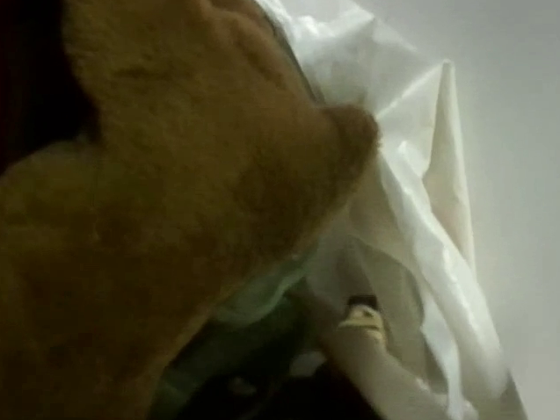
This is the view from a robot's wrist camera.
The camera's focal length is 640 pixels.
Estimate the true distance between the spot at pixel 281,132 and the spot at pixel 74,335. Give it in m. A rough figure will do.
About 0.05 meters, straight-line.
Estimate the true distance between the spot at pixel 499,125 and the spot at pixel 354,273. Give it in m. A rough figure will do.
About 0.06 meters, straight-line.
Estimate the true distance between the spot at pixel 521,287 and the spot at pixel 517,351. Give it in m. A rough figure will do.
About 0.02 meters, straight-line.
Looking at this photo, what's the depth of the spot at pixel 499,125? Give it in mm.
About 181 millimeters.
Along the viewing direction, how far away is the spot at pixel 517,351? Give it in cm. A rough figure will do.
The depth is 19 centimeters.
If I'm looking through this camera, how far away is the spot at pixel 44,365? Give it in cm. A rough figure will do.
The depth is 11 centimeters.
